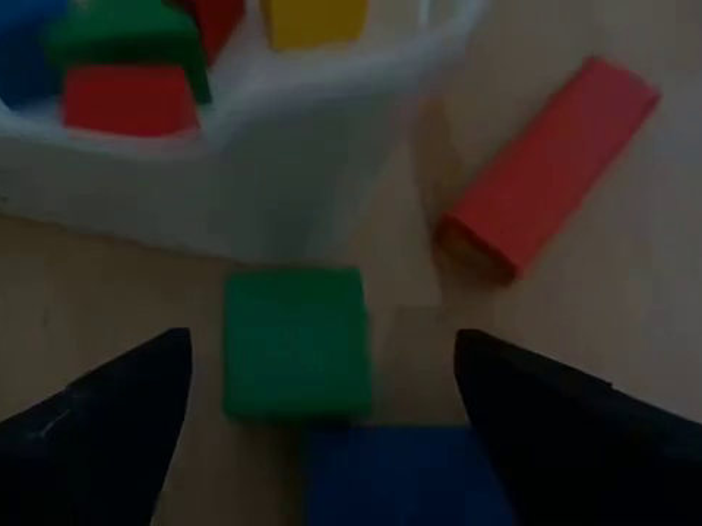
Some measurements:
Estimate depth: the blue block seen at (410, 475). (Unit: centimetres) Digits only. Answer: 10.1
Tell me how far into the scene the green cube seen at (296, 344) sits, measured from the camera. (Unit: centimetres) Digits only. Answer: 10.1
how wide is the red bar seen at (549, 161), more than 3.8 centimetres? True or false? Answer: False.
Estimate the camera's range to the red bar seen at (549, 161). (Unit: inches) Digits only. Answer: 5.3
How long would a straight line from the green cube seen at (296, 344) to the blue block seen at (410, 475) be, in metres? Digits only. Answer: 0.037
